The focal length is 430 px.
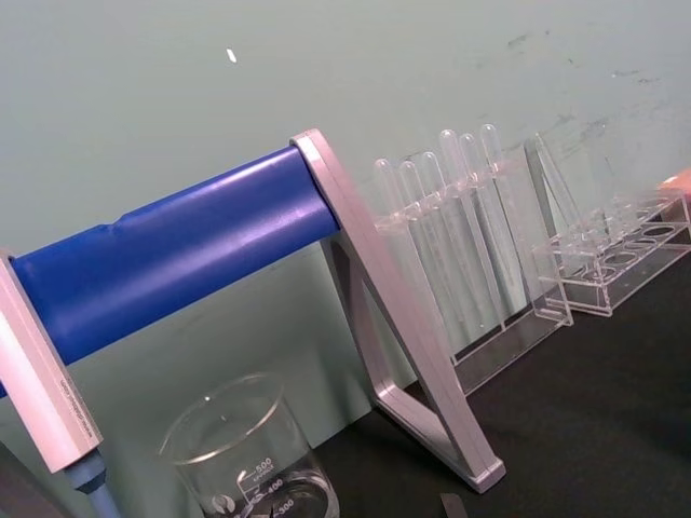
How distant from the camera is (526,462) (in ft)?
1.132

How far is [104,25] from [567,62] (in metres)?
0.546

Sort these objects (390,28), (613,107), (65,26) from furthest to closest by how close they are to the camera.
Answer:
(613,107)
(390,28)
(65,26)

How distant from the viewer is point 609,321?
0.452m

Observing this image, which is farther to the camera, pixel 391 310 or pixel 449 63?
pixel 449 63

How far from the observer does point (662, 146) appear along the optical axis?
26.44 inches

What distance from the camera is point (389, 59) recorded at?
1.465 feet

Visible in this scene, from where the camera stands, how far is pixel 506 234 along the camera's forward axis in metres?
0.483

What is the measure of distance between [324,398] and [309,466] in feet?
0.497

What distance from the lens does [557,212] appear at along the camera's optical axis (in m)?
0.581

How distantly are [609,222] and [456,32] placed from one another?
0.351 meters

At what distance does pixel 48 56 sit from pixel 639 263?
25.38 inches

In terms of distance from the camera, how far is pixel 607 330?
0.441 m

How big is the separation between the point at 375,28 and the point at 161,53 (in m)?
0.208

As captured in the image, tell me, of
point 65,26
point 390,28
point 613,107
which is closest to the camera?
point 65,26

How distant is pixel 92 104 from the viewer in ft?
1.111

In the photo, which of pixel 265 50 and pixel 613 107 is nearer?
pixel 265 50

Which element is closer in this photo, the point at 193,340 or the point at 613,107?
the point at 193,340

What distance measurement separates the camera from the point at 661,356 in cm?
38.9

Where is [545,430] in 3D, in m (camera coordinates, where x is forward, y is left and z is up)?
(0.365, -0.171, -0.153)

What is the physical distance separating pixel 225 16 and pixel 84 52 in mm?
116

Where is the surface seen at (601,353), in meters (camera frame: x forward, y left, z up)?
(0.417, -0.252, -0.100)

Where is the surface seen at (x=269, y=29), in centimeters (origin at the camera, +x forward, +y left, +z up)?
(38.6, 7.1, 20.3)
